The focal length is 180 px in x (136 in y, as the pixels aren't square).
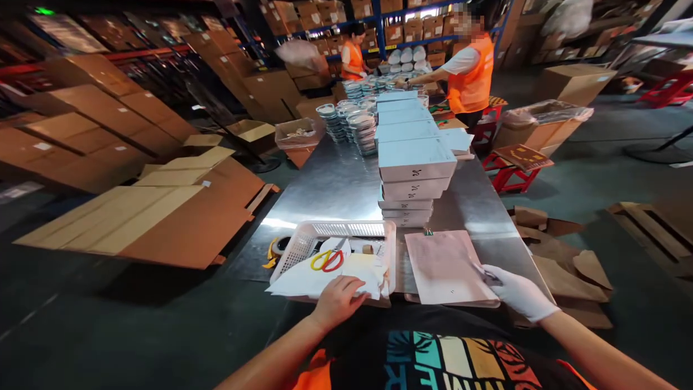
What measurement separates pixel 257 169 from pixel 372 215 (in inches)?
114.07

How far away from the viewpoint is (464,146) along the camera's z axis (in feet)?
2.929

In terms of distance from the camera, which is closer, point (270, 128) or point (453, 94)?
point (453, 94)

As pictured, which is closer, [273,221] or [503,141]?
[273,221]

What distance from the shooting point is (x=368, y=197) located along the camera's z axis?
0.994m

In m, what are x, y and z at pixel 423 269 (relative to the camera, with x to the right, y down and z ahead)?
(0.273, 0.349, 0.583)

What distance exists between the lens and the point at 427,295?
534mm

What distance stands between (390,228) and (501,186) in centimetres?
128.8

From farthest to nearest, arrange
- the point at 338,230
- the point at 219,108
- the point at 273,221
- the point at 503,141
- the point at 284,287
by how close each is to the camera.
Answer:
the point at 219,108 > the point at 503,141 > the point at 273,221 > the point at 338,230 > the point at 284,287

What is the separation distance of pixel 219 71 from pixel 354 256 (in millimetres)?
5138

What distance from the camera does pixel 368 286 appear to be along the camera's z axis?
1.619 feet

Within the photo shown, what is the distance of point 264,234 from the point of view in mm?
973

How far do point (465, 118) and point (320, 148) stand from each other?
4.314 feet

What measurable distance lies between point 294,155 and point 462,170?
2154mm

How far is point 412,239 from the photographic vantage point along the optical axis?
2.218 feet

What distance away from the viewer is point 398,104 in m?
0.676

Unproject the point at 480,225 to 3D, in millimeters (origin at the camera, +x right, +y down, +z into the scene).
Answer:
(550, 168, 641)

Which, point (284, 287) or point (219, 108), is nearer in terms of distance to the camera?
point (284, 287)

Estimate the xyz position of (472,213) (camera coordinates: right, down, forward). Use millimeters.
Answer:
(547, 110, 688)

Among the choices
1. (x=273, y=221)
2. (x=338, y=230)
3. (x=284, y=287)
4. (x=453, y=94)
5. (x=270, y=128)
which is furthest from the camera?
(x=270, y=128)

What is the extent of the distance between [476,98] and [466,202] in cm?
122.4

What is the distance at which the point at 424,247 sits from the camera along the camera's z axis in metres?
0.638

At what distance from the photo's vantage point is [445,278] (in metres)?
0.542
